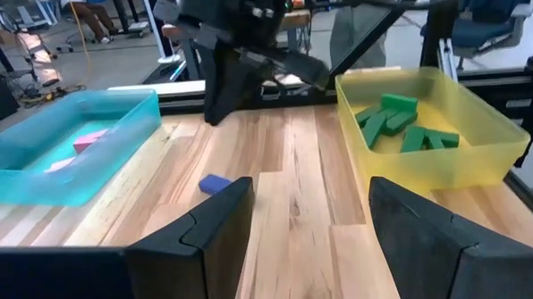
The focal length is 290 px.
Relative to the gripper, how far over to the left or right is the blue block at x=213, y=183?
Answer: left by 113 mm
In image terms, is the green block at x=400, y=103 left of the end effector?
Answer: no
How far must the jaws travel forward to reach the level of the blue block at x=213, y=183?
Answer: 255 mm
Would moving the gripper 800 mm in its pointing direction leave it still before the green block at x=400, y=103?
Answer: no
